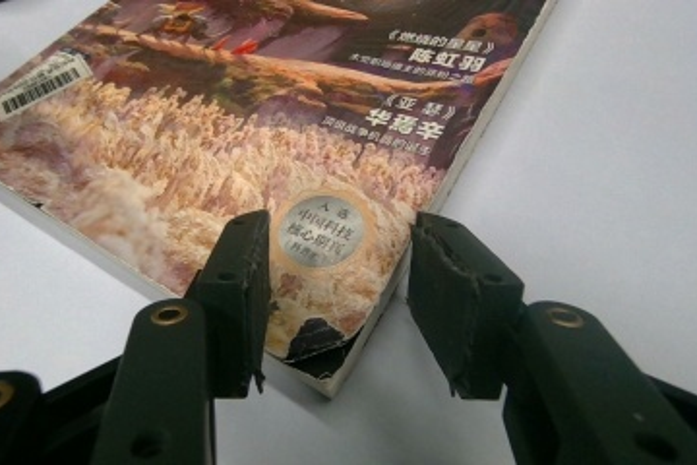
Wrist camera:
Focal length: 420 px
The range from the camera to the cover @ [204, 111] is 14.9 cm.
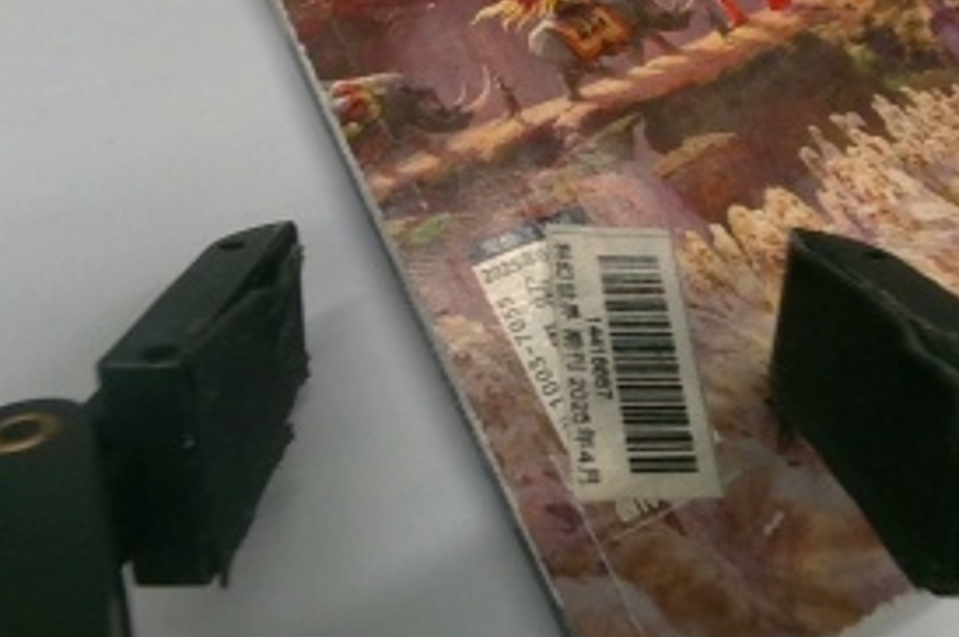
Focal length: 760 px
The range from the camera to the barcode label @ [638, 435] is 10.5 cm.
